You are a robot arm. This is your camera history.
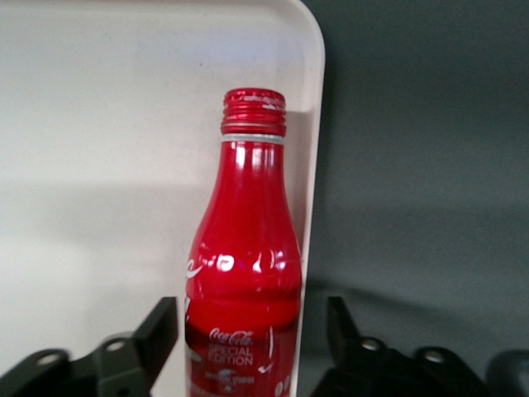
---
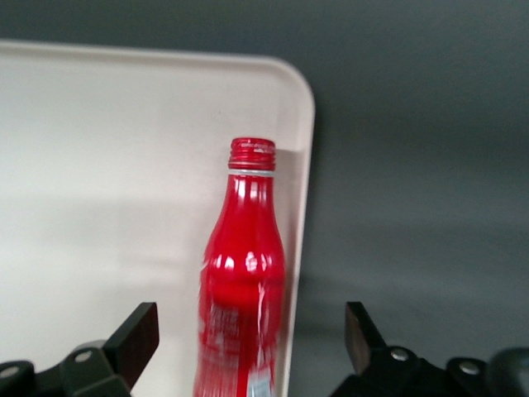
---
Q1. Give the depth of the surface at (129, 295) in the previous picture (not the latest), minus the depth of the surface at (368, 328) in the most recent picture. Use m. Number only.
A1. 0.076

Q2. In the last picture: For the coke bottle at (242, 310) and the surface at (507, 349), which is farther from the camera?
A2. surface at (507, 349)

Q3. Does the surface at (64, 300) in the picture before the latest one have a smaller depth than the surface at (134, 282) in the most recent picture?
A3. yes

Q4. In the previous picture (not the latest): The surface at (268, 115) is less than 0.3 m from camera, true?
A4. yes

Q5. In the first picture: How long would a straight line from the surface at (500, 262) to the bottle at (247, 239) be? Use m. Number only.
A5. 0.140

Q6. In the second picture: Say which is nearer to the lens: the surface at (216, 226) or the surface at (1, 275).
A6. surface at (216, 226)

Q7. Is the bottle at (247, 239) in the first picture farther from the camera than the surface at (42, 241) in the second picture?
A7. no

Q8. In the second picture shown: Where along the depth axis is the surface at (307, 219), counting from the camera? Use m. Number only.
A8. 0.242

